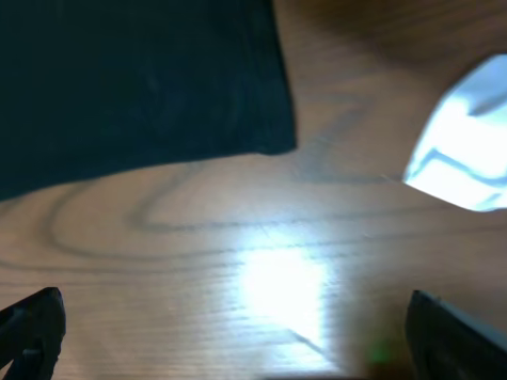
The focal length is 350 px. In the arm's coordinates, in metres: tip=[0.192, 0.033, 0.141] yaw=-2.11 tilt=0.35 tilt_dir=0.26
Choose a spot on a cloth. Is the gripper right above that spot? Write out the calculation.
Cloth: at (494, 161)
Spot straight below the gripper: (290, 201)
Offset right in the image ~ 0.114 m
Offset up in the image ~ 0.033 m
Image right, in the arm's axes = (cos(yaw), sin(yaw)) = (cos(-2.11), sin(-2.11)) = (-0.513, -0.858)
Image up, in the arm's axes = (-sin(yaw), cos(yaw)) = (0.858, -0.513)
Move = offset right * image right + offset up * image up = 0.114 * (-0.513, -0.858) + 0.033 * (0.858, -0.513) = (-0.030, -0.115) m
Target = tip + move = (0.192, 0.033) + (-0.030, -0.115) = (0.162, -0.082) m
Distance to move = sqrt((-0.030)**2 + (-0.115)**2) = 0.119 m
Lined up (within 0.02 m)? 0.119 >= 0.02, so no
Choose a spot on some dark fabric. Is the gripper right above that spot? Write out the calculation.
Dark fabric: at (60, 91)
Spot straight below the gripper: (290, 201)
Offset right in the image ~ -0.183 m
Offset up in the image ~ 0.077 m
Image right, in the arm's axes = (cos(yaw), sin(yaw)) = (cos(-2.11), sin(-2.11)) = (-0.513, -0.858)
Image up, in the arm's axes = (-sin(yaw), cos(yaw)) = (0.858, -0.513)
Move = offset right * image right + offset up * image up = -0.183 * (-0.513, -0.858) + 0.077 * (0.858, -0.513) = (0.160, 0.118) m
Target = tip + move = (0.192, 0.033) + (0.160, 0.118) = (0.352, 0.151) m
Distance to move = sqrt(0.160**2 + 0.118**2) = 0.199 m
Lined up (within 0.02 m)? 0.199 >= 0.02, so no
